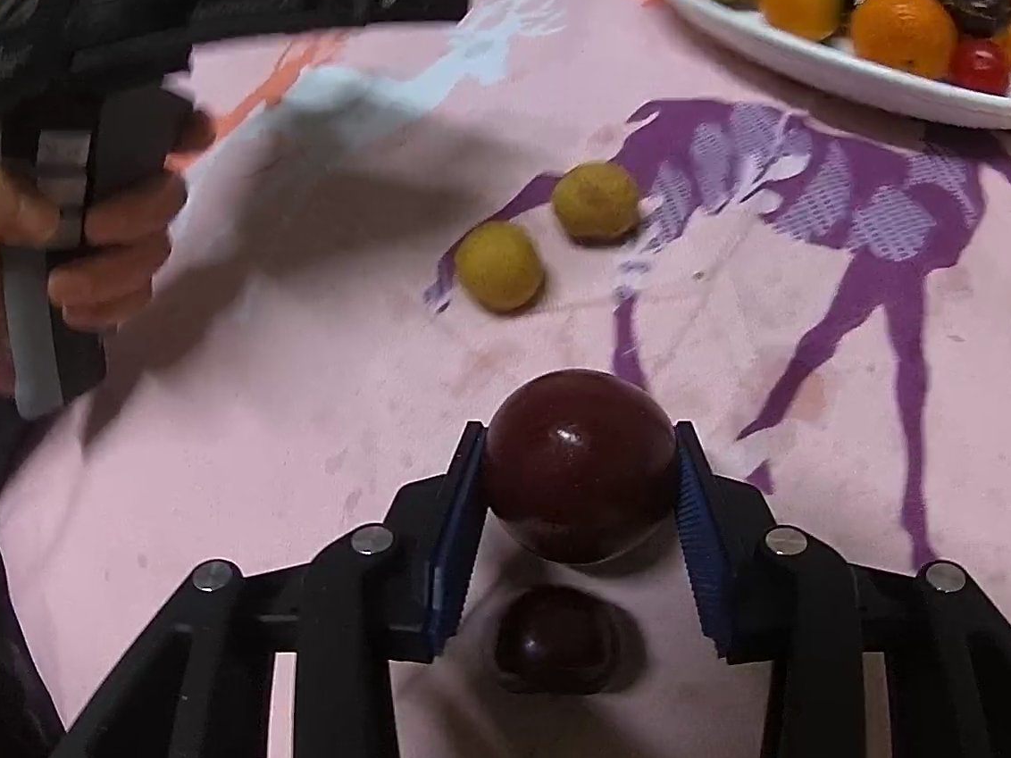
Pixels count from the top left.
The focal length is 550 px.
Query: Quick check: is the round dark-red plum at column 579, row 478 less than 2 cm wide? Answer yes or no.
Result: no
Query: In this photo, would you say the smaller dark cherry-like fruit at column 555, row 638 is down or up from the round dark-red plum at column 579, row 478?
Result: down
